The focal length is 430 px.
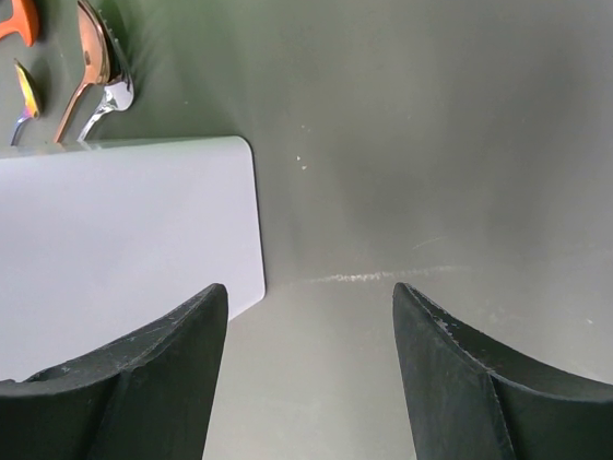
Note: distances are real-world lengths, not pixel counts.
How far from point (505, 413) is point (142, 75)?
0.255 m

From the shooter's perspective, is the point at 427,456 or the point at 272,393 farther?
the point at 272,393

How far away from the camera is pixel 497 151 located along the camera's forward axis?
6.10 inches

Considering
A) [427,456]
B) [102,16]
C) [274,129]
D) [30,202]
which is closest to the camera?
[427,456]

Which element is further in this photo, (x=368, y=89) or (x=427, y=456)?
(x=368, y=89)

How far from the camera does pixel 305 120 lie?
0.197m

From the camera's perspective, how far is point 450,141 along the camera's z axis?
0.164 meters

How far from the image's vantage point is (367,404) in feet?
0.725

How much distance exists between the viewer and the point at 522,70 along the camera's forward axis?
144mm

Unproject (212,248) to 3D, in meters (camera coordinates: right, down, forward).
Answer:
(-0.044, 0.009, 0.201)

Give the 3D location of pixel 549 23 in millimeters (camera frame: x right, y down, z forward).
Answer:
(79, -67, 136)

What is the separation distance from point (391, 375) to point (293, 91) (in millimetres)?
143

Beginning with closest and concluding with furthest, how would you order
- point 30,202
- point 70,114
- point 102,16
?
point 30,202 → point 102,16 → point 70,114

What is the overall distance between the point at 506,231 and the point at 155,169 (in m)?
0.139

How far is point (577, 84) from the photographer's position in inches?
5.36

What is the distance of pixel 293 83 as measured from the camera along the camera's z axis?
0.196 m

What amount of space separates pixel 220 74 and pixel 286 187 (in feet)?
0.220

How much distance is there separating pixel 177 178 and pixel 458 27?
0.123m

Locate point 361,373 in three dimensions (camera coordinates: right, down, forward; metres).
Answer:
(0.028, 0.073, 0.218)

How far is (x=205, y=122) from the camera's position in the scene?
23.2 cm

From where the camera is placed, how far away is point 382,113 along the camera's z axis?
6.93 inches

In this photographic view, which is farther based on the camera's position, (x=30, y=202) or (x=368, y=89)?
(x=368, y=89)

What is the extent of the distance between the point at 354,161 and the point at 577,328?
4.31 inches
